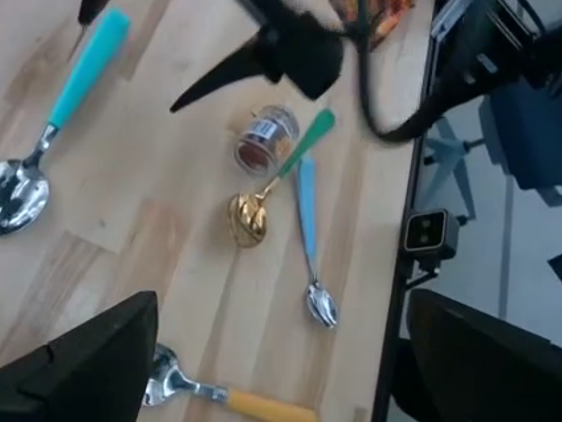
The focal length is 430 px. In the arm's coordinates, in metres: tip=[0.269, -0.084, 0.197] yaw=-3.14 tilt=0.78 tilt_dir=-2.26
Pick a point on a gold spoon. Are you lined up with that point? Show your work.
Gold spoon: pixel (245, 209)
Going straight down, the gripper lands at: (90, 321)
Error right in the picture: about 0.108 m
Error up in the picture: about 0.088 m
Picture right, in the arm's axes = (cos(yaw), sin(yaw)) = (cos(-3.14), sin(-3.14)) = (-1.000, -0.002)
Picture up, in the arm's axes = (-sin(yaw), cos(yaw)) = (0.002, -1.000)
Move = error right * picture right + error up * picture up = 0.108 * (-1.000, -0.002) + 0.088 * (0.002, -1.000) = (-0.108, -0.088) m
New position = tip + move = (0.269, -0.084) + (-0.108, -0.088) = (0.161, -0.172) m
Distance to move = sqrt((-0.108)^2 + (-0.088)^2) = 0.139 m
Lined up (within 0.02 m)? 0.139 >= 0.02, so no
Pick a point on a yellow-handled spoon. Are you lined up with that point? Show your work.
Yellow-handled spoon: pixel (168, 382)
Going straight down, the gripper lands at: (90, 321)
Error right in the picture: about 0.053 m
Error up in the picture: about -0.041 m
Picture right, in the arm's axes = (cos(yaw), sin(yaw)) = (cos(-3.14), sin(-3.14)) = (-1.000, -0.002)
Picture up, in the arm's axes = (-sin(yaw), cos(yaw)) = (0.002, -1.000)
Move = error right * picture right + error up * picture up = 0.053 * (-1.000, -0.002) + (-0.041) * (0.002, -1.000) = (-0.053, 0.041) m
New position = tip + move = (0.269, -0.084) + (-0.053, 0.041) = (0.216, -0.043) m
Distance to move = sqrt((-0.053)^2 + 0.041^2) = 0.067 m
Lined up (within 0.02 m)? 0.067 >= 0.02, so no
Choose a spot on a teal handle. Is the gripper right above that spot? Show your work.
Teal handle: pixel (325, 120)
Going straight down, the gripper lands at: (90, 321)
Error right in the picture: about 0.214 m
Error up in the picture: about 0.202 m
Picture right, in the arm's axes = (cos(yaw), sin(yaw)) = (cos(-3.14), sin(-3.14)) = (-1.000, -0.002)
Picture up, in the arm's axes = (-sin(yaw), cos(yaw)) = (0.002, -1.000)
Move = error right * picture right + error up * picture up = 0.214 * (-1.000, -0.002) + 0.202 * (0.002, -1.000) = (-0.214, -0.202) m
New position = tip + move = (0.269, -0.084) + (-0.214, -0.202) = (0.055, -0.286) m
Distance to move = sqrt((-0.214)^2 + (-0.202)^2) = 0.294 m
Lined up (within 0.02 m)? 0.294 >= 0.02, so no
